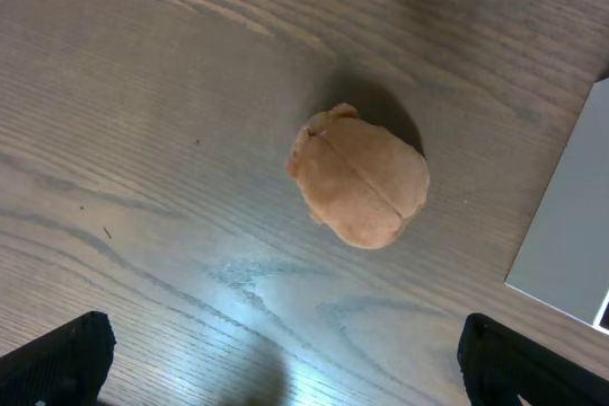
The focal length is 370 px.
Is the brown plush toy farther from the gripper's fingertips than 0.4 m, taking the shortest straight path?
no
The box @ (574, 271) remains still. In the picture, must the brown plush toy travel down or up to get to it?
down
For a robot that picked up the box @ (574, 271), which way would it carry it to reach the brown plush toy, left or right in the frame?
left
